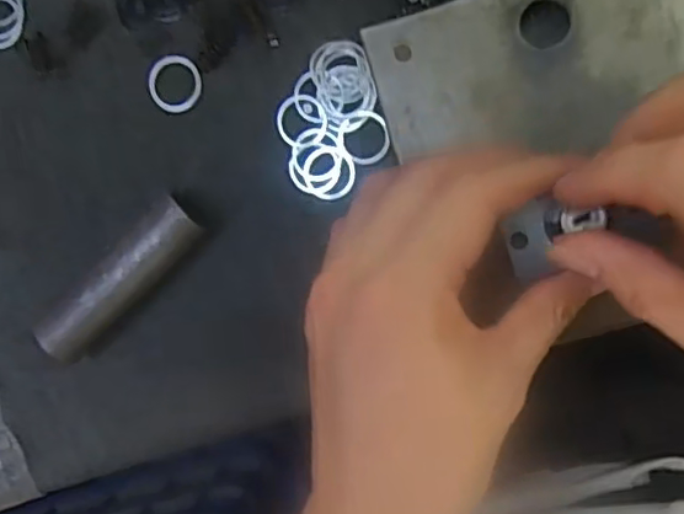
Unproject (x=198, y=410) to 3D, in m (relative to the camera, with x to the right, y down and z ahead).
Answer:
(-0.070, 0.075, 0.365)

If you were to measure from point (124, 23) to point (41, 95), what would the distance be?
53 millimetres

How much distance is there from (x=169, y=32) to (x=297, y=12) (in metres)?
0.06

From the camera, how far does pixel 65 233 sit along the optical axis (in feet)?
1.19

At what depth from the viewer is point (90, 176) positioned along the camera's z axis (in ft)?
1.18

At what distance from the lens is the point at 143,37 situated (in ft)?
1.16

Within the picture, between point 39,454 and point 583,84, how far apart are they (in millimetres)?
308

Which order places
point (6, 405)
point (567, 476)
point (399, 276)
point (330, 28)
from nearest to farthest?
point (399, 276) → point (330, 28) → point (6, 405) → point (567, 476)

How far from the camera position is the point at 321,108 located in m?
0.34

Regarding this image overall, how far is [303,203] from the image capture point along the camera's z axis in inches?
13.49

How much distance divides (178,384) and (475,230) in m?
0.19

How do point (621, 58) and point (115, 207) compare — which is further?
point (115, 207)

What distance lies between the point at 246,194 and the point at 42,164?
10.3cm

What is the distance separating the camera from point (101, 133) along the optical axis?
1.175 ft

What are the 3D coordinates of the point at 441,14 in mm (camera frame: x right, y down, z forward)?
(41, -101, 312)

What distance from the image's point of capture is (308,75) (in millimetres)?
341

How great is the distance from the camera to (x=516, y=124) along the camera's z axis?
306mm

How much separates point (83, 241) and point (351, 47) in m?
0.16

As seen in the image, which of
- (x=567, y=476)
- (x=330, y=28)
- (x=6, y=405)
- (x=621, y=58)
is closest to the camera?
(x=621, y=58)

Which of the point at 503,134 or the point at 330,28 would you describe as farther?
the point at 330,28

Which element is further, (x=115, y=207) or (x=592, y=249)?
(x=115, y=207)

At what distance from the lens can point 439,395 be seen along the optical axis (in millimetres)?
232

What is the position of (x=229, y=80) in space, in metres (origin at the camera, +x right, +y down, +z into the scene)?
(-0.052, -0.082, 0.347)
